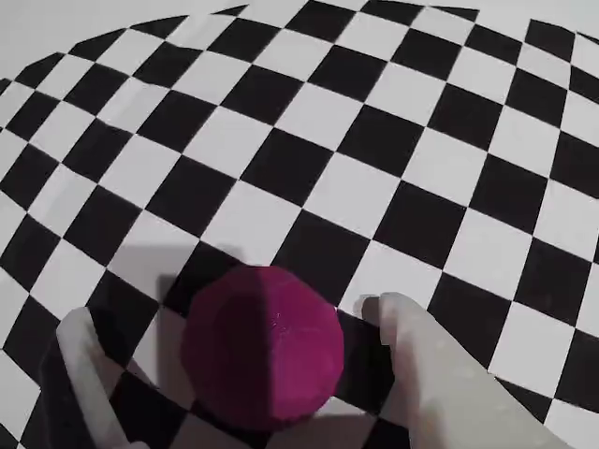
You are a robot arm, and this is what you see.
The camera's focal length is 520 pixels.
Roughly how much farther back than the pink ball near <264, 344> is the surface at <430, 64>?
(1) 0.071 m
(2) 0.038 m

(1)

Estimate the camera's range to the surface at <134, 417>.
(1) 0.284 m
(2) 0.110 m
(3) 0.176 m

(2)

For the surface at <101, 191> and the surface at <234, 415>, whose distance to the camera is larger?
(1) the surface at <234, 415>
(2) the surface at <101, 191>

(2)

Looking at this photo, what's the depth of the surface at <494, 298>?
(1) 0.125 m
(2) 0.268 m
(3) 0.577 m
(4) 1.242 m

(1)

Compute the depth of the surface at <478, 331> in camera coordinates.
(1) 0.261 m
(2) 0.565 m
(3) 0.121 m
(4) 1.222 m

(3)

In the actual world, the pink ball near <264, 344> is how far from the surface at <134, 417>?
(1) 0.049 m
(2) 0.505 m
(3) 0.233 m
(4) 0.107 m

(1)

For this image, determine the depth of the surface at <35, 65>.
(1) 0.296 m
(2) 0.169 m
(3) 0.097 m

(2)

